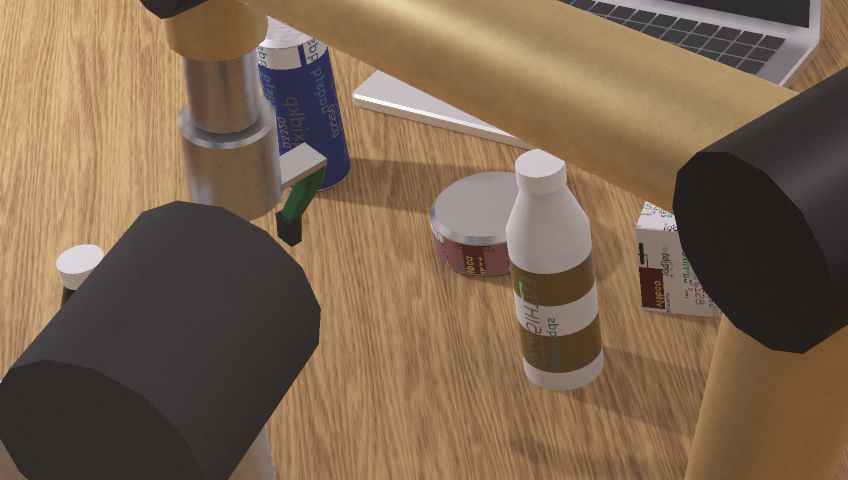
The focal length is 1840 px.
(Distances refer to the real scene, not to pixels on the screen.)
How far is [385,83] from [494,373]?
36.1 cm

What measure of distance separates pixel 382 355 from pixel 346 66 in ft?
1.24

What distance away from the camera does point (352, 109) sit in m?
1.48

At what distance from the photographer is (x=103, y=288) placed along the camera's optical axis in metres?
0.64

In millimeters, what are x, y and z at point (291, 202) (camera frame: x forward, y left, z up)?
(1156, 83, 24)

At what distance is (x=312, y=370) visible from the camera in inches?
48.12

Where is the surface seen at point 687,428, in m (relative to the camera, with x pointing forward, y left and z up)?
(1.129, -0.162, -0.116)

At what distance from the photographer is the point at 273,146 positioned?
107.6cm

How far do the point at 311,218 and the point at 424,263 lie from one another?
109mm

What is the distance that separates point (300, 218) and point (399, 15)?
38.5 centimetres

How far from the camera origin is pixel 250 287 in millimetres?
653

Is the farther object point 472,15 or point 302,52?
point 302,52

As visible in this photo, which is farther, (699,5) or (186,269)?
(699,5)

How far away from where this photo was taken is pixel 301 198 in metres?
1.15

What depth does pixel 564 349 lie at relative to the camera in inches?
45.35

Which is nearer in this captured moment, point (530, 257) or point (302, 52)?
point (530, 257)

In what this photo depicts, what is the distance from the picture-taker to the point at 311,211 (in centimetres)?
136.9

